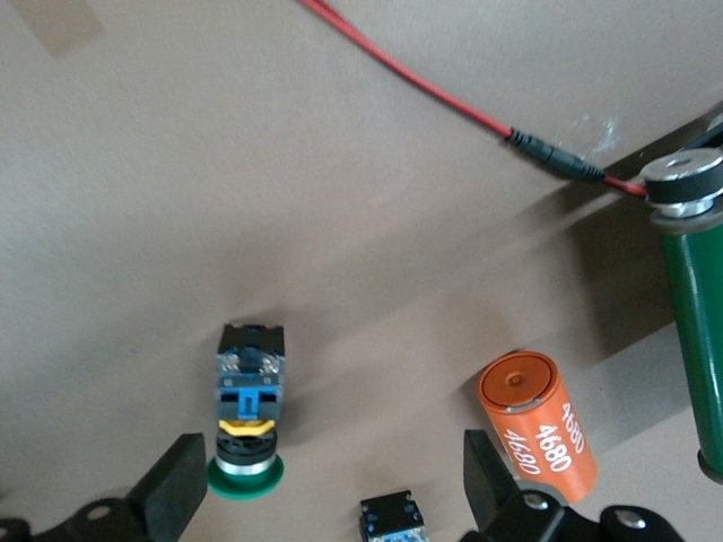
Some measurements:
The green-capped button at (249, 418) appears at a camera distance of 19.7 centimeters.
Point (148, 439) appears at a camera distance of 22.6 centimeters.
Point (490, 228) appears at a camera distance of 23.4 centimeters.
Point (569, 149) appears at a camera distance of 23.1 centimeters.
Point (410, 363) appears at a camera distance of 24.7 centimeters.
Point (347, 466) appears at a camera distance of 25.8 centimeters.
